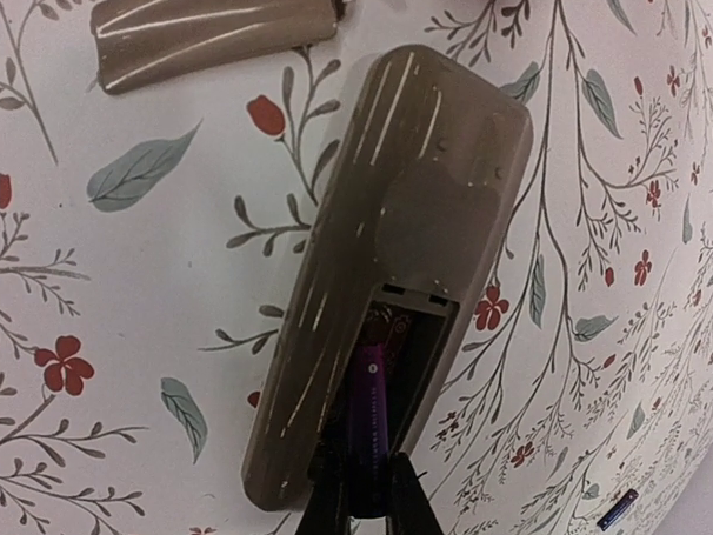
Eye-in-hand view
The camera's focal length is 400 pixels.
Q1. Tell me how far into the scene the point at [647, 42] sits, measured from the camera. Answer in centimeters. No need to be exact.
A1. 12 centimeters

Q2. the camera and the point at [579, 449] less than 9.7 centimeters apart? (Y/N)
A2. N

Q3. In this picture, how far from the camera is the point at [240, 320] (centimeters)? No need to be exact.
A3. 10 centimeters

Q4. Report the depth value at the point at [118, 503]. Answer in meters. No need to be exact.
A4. 0.10 meters

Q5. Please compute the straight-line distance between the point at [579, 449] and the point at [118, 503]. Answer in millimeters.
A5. 222 millimeters

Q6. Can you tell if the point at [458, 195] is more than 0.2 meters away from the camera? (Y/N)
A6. N

